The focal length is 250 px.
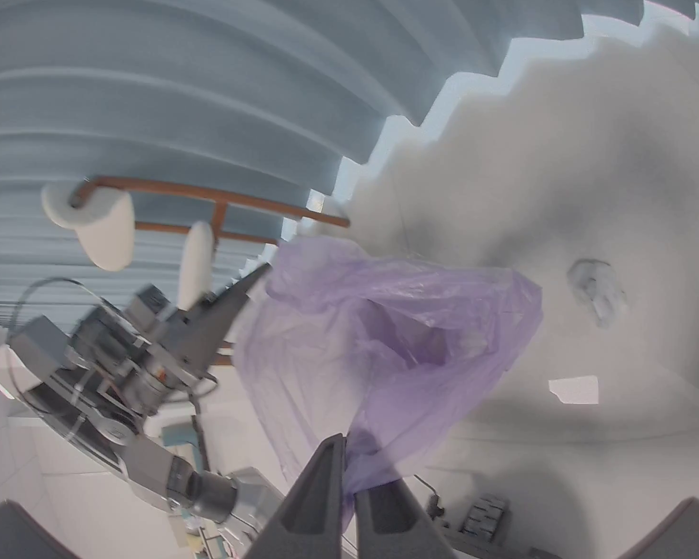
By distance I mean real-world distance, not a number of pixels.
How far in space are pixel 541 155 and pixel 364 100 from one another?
0.438 m

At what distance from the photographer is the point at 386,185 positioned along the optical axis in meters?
0.680

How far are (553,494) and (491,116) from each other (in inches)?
30.76

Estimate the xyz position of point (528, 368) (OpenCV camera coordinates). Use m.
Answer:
(0.325, 0.152, 0.365)

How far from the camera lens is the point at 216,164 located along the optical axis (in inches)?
25.99

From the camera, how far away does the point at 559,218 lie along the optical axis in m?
0.354

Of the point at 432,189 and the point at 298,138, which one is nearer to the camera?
the point at 432,189

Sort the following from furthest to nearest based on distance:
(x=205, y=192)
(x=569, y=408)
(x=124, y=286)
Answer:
(x=124, y=286), (x=205, y=192), (x=569, y=408)

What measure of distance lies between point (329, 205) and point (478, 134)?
533mm

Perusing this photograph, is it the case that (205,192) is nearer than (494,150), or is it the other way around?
(494,150)

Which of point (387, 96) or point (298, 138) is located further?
point (298, 138)

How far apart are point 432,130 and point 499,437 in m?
0.724

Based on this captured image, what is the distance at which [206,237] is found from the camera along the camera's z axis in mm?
515

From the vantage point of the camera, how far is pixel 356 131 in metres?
0.620

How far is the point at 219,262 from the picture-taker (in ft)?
3.954

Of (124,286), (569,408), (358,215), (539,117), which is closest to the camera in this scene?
(569,408)

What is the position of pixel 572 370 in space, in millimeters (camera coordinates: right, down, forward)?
(374, 140, 305)

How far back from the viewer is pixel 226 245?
1.067 m

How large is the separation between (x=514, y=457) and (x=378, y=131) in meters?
0.846

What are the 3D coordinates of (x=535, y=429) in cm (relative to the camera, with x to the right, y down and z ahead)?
(34.1, 26.0, 32.8)

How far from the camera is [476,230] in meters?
0.477

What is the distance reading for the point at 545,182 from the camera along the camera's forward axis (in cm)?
37.5

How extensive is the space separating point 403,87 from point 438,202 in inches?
10.69
